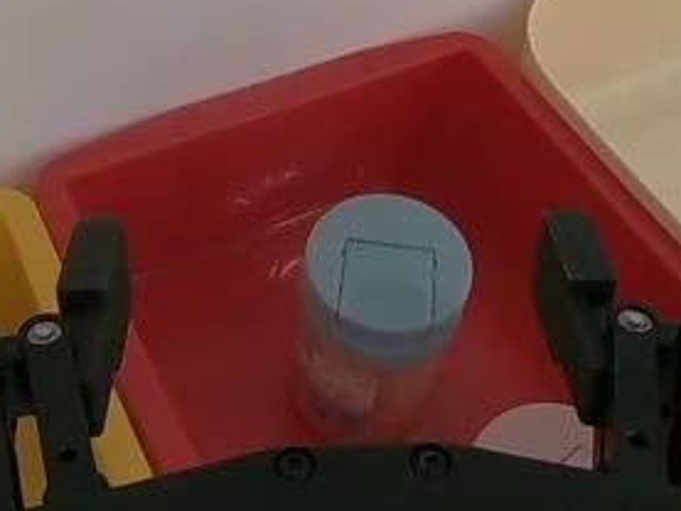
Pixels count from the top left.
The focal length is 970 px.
Operator: Work out which of the spot at (478, 337) and the spot at (330, 264) is closer to the camera.
[a] the spot at (478, 337)
[b] the spot at (330, 264)
Robot: [b] the spot at (330, 264)
Operator: Check if the spot at (266, 94) is closer to camera than the spot at (453, 205).
[a] Yes
[b] No
Robot: [a] Yes
Operator: Which sits closer to the camera, the spot at (330, 460) or the spot at (188, 340), in this frame?
[a] the spot at (188, 340)
[b] the spot at (330, 460)
Robot: [b] the spot at (330, 460)
Operator: How far back from the lens is the spot at (547, 377)?
[a] 742 millimetres
[b] 366 millimetres
Robot: [b] 366 millimetres
Operator: Now find how far the spot at (478, 337) is from the spot at (188, 340).
[a] 53 millimetres
[b] 224 millimetres
[c] 109 millimetres
Robot: [c] 109 millimetres
